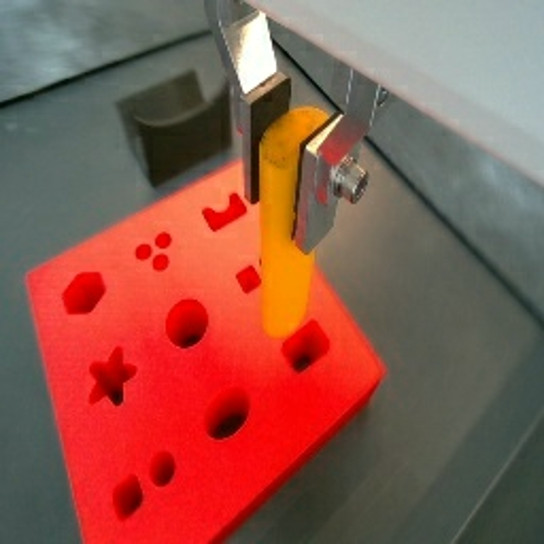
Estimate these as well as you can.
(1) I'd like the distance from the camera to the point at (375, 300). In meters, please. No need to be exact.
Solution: Close to 0.36m.
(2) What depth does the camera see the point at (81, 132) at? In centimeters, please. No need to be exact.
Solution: 47cm, roughly.
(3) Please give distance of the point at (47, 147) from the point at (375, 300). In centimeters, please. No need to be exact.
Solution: Best guess: 45cm.
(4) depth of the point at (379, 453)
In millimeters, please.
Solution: It's 288mm away.
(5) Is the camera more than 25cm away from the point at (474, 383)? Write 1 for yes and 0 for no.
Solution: 1
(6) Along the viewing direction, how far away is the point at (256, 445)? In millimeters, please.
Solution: Approximately 240mm.
